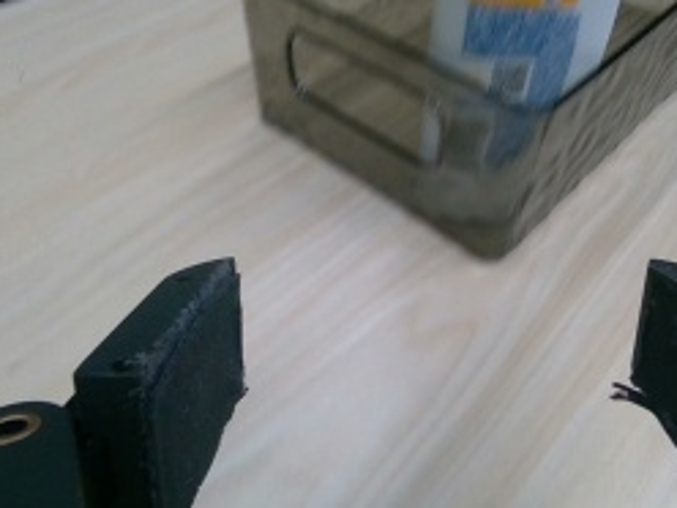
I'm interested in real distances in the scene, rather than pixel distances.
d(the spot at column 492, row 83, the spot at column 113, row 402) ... 17 cm
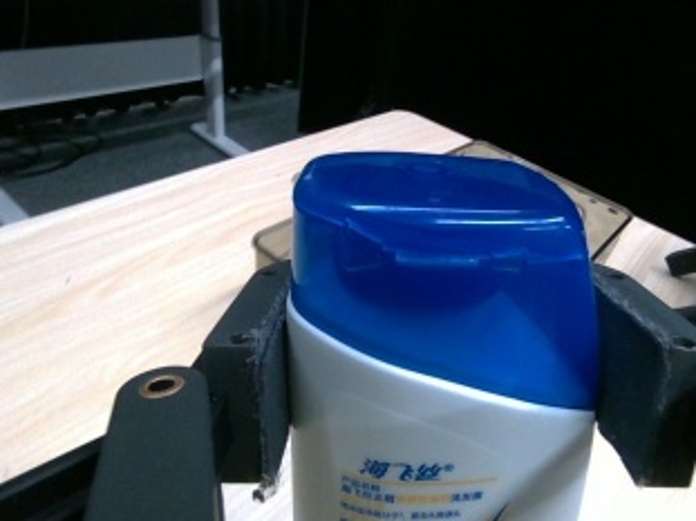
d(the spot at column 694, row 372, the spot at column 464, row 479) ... 4 cm
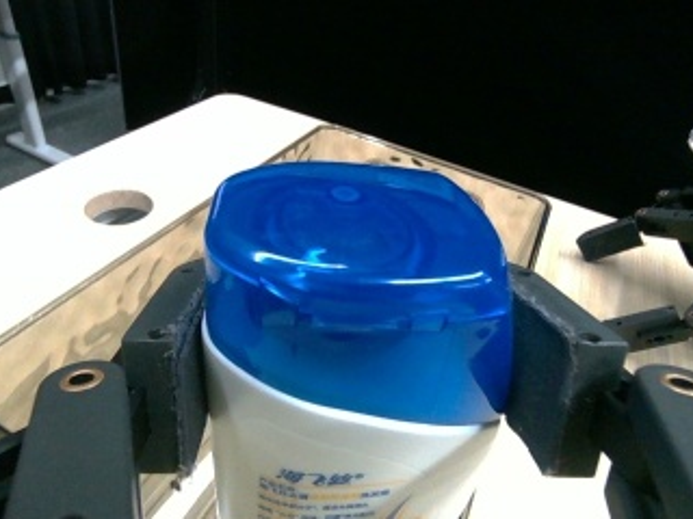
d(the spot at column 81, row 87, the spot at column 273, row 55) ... 132 cm
